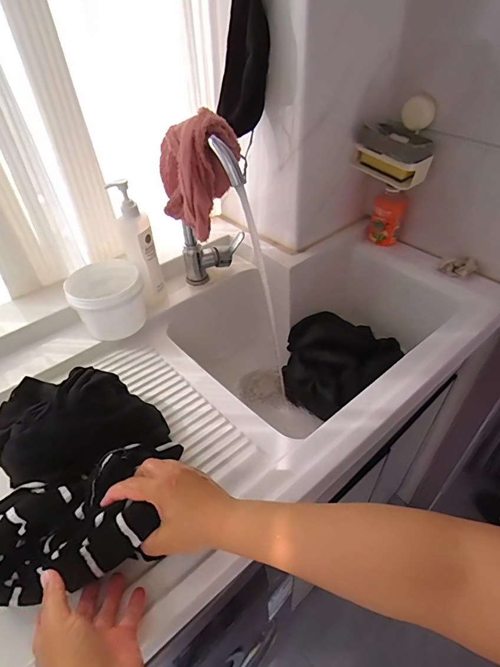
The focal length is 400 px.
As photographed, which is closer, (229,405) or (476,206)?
(229,405)

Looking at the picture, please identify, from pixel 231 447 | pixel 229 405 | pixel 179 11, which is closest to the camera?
pixel 231 447

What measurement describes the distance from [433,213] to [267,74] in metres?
0.421

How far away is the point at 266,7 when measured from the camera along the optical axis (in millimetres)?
609

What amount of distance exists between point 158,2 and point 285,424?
0.789 m

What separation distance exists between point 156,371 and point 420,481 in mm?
1123

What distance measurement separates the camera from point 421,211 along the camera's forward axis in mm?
824

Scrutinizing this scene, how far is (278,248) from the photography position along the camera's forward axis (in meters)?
0.831

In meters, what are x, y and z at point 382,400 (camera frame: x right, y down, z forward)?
(0.193, 0.097, 0.576)

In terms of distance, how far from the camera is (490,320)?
655 mm

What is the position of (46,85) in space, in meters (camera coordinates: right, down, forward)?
(-0.317, -0.385, 0.616)

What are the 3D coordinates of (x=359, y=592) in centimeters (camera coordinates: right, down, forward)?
(9.2, 21.8, 33.4)

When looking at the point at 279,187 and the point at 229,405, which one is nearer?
the point at 229,405

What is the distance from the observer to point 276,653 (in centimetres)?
108.8

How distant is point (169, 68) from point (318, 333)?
0.593 metres

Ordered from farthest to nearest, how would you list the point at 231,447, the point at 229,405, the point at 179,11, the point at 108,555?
1. the point at 179,11
2. the point at 229,405
3. the point at 231,447
4. the point at 108,555

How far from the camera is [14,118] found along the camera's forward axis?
61.4 cm

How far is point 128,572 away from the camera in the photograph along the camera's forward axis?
0.434 metres

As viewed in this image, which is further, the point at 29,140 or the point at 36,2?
the point at 29,140

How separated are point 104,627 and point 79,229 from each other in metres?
0.653

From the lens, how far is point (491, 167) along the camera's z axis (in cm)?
63.6

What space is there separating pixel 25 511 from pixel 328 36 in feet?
3.044

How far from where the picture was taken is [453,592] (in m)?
0.304
